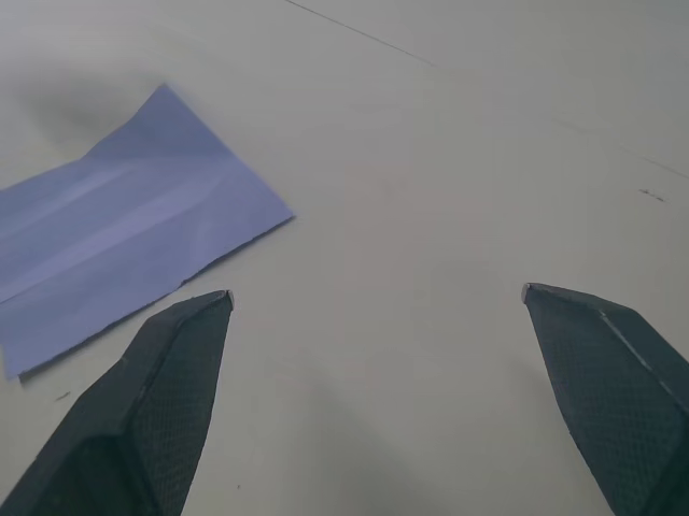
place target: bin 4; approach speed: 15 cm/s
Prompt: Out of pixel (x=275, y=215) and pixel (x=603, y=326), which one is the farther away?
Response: pixel (x=275, y=215)

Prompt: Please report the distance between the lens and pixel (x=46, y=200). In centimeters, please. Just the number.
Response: 21.5

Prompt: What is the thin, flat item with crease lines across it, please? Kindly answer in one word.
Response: Paper

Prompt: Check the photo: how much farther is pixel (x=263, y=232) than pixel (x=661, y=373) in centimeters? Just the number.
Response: 12.5

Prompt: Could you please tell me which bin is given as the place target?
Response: The place target is bin 4.

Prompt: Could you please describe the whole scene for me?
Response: A creased, bluish-purple piece of paper lies on a pale, off-white surface, running off the left edge of the view. Two dark gripper fingers reach in from the lower left and lower right corners. The surface has a few thin lines and small dark marks on it.

